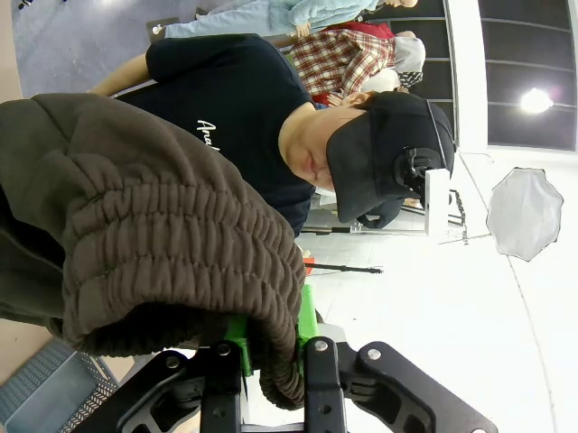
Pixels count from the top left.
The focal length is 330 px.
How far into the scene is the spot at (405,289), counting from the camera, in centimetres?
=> Around 247.0 centimetres
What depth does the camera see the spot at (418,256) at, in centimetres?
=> Around 278.8 centimetres
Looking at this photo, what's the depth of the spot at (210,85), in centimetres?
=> Around 54.9 centimetres
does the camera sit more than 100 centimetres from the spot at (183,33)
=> Yep
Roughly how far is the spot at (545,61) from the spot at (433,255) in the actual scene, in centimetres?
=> Around 380.9 centimetres
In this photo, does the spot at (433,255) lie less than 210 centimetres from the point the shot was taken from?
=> Nope
